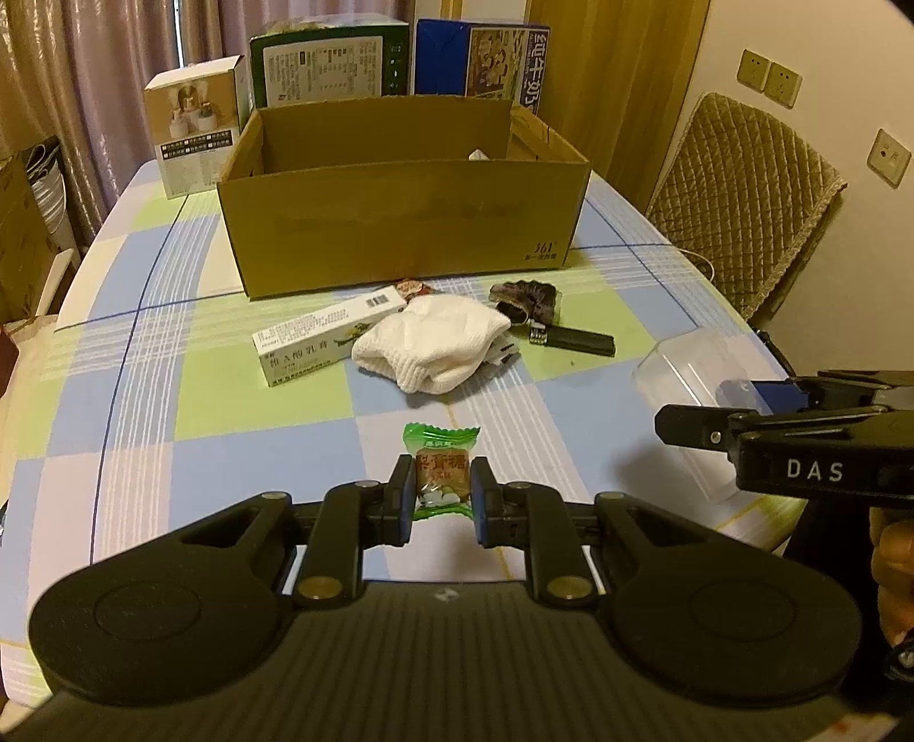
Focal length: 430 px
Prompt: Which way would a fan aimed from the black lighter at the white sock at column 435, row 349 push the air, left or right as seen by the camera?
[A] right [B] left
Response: [B] left

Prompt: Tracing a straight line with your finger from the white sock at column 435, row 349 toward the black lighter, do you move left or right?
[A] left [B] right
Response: [B] right

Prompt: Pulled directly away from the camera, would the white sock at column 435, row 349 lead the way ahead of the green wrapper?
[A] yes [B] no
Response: [A] yes

